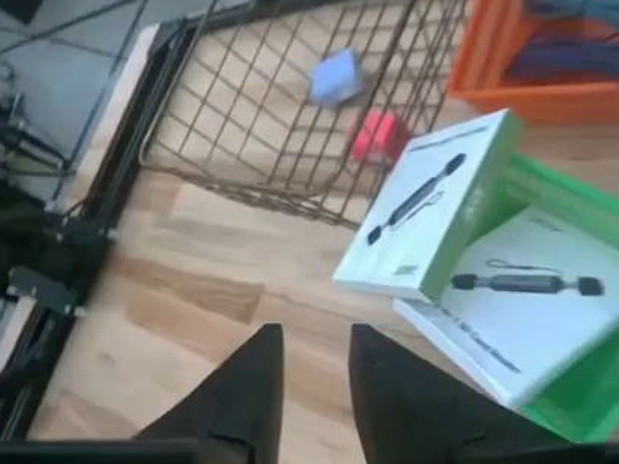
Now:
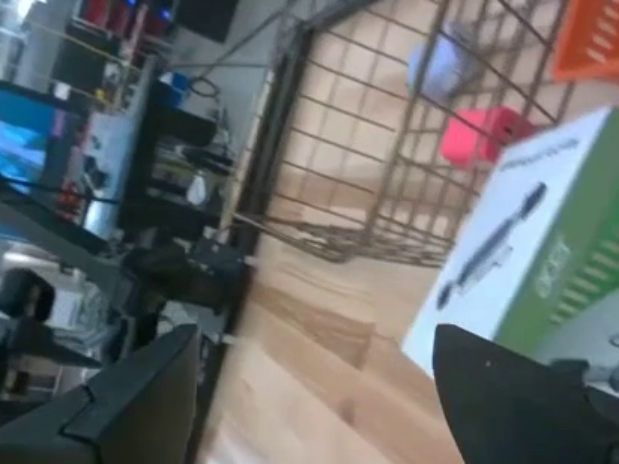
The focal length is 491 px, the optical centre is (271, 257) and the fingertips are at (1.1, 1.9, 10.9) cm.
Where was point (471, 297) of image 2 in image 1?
[406, 228]
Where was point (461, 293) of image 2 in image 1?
[393, 229]
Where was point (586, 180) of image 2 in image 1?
[494, 152]
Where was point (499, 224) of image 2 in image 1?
[424, 181]
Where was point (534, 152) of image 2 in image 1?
[442, 138]
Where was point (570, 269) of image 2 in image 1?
[484, 207]
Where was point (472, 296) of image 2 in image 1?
[406, 227]
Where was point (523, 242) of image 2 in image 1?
[452, 188]
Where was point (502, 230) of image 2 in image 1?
[428, 184]
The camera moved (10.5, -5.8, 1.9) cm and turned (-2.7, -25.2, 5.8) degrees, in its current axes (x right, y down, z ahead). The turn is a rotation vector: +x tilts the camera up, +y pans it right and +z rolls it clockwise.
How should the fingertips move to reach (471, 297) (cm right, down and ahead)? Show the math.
In image 1: (406, 228)
Lens distortion: small
Corrected for the turn = (406, 228) rotated by (2.7, 25.2, -5.8) degrees = (686, 163)
Disparity in x = 686 - 471 = 215 px
Pixels from centre = 686 - 271 = 415 px
Depth = (focal length * move right - pixels from centre * move ahead) / disparity = (491 * 10.5 - 415 * 1.9) / 215 = (5155.5 - 788.5) / 215 = 4367 / 215 = 20.3 cm
Right of the camera = (x - centre x) * depth / focal length = (471 - 271) * 20.3 / 491 = 8.3 cm
Down from the camera = (y - centre y) * depth / focal length = (297 - 257) * 20.3 / 491 = 1.7 cm
Offset = (right, down, depth) - fingertips = (8.3, 1.7, 20.3) - (1.1, 1.9, 10.9) = (7.2, -0.2, 9.4) cm
If I closed now, would that point be between the fingertips? no
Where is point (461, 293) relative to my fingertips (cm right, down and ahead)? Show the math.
In image 1: (393, 229)
Lens distortion: small
Corrected for the turn = (393, 229) rotated by (2.7, 25.2, -5.8) degrees = (666, 167)
Disparity in x = 666 - 461 = 205 px
Pixels from centre = 666 - 271 = 395 px
Depth = (focal length * move right - pixels from centre * move ahead) / disparity = (491 * 10.5 - 395 * 1.9) / 205 = (5155.5 - 750.5) / 205 = 4405 / 205 = 21.5 cm
Right of the camera = (x - centre x) * depth / focal length = (461 - 271) * 21.5 / 491 = 8.3 cm
Down from the camera = (y - centre y) * depth / focal length = (293 - 257) * 21.5 / 491 = 1.6 cm
Offset = (right, down, depth) - fingertips = (8.3, 1.6, 21.5) - (1.1, 1.9, 10.9) = (7.2, -0.3, 10.6) cm
If I closed now, would that point be between the fingertips? no
